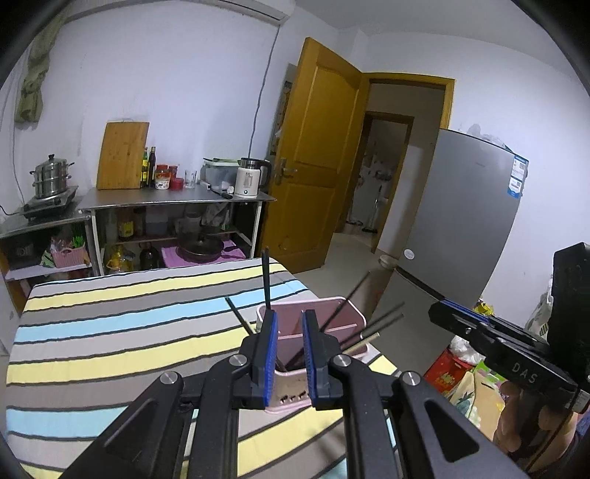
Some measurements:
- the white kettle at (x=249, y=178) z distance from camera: 1252 mm
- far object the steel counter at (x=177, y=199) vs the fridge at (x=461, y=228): the steel counter
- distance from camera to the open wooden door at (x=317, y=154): 1594 mm
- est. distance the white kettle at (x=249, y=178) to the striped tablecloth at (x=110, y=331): 1121 mm
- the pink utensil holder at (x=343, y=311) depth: 349 mm
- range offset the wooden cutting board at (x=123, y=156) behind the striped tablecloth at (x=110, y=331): 701 mm
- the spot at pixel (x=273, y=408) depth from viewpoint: 278 mm
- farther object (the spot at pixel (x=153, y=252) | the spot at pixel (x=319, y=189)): the spot at pixel (x=319, y=189)
